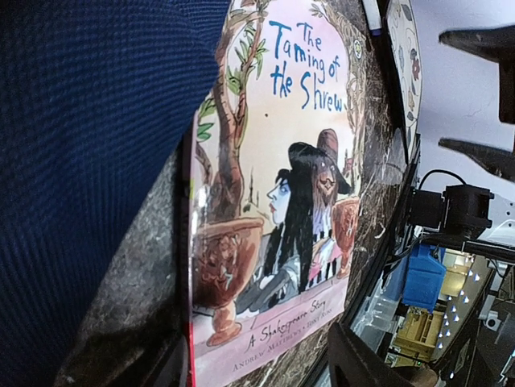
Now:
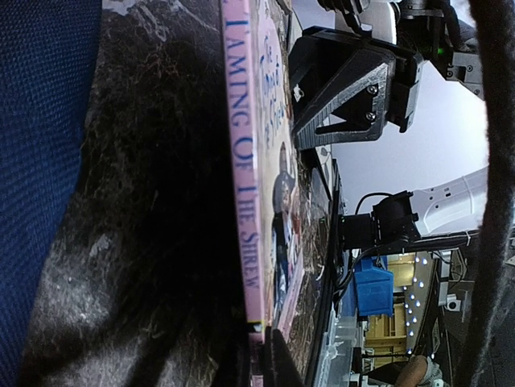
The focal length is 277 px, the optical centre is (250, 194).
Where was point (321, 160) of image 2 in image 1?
[407, 122]
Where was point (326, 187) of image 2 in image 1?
[405, 151]
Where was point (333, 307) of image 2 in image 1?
[382, 276]
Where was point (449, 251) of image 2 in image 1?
[505, 265]
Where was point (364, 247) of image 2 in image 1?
[427, 226]
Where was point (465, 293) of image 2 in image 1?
[507, 315]
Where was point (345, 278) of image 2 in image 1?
[401, 252]
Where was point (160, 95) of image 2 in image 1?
moved
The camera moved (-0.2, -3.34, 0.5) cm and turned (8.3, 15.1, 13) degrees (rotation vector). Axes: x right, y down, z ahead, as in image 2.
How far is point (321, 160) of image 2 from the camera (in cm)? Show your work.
Match in image 1: (407, 122)
Lens distortion: too large to triangulate
Estimated depth ≈ 35.9 cm
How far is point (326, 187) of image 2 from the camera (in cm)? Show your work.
Match in image 1: (405, 151)
Lens distortion: too large to triangulate
Estimated depth ≈ 42.0 cm
